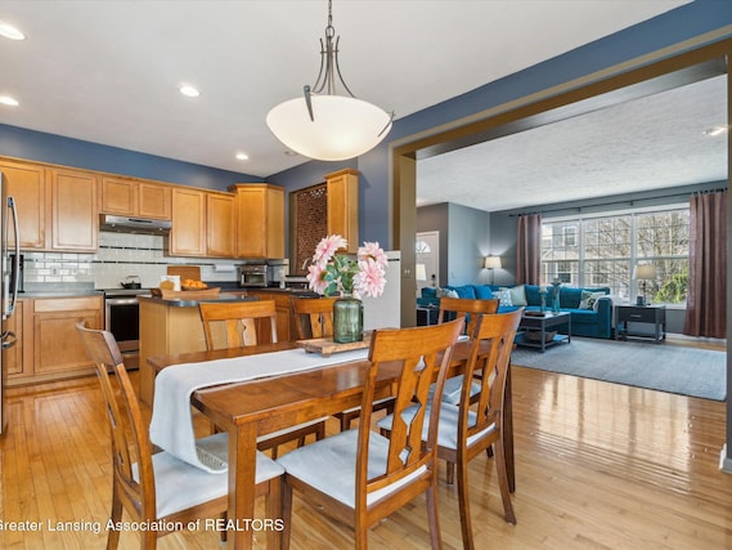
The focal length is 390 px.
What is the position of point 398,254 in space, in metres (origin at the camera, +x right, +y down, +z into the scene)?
(0.31, -0.20, 3.77)

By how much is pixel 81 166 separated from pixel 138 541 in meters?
4.37

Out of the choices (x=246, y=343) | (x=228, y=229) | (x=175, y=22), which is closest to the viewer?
(x=246, y=343)

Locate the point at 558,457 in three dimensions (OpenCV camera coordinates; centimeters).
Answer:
(116, 109, 234)

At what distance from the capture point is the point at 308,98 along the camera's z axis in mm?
1668

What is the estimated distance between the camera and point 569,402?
3.33 meters

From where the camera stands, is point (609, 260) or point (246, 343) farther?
point (609, 260)

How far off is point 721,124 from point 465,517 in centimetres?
482

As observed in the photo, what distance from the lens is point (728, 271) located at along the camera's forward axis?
2146 millimetres

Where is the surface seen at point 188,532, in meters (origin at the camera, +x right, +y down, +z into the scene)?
(-0.76, 1.10, 1.66)

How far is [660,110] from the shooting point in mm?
3695

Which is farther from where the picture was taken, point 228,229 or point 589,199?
point 589,199

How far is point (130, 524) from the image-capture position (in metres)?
1.65

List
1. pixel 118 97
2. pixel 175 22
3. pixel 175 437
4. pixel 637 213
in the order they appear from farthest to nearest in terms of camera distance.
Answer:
1. pixel 637 213
2. pixel 118 97
3. pixel 175 22
4. pixel 175 437

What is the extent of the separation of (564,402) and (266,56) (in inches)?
142

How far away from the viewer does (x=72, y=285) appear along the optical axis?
174 inches

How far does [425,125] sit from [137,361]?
392 centimetres

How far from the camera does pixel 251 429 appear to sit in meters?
1.00

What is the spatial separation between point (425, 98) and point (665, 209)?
19.5 feet

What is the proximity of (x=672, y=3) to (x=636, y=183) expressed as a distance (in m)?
5.02

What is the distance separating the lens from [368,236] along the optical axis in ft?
13.5

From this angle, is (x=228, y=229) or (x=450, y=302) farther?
(x=228, y=229)

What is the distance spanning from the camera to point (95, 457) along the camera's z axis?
2.27 meters
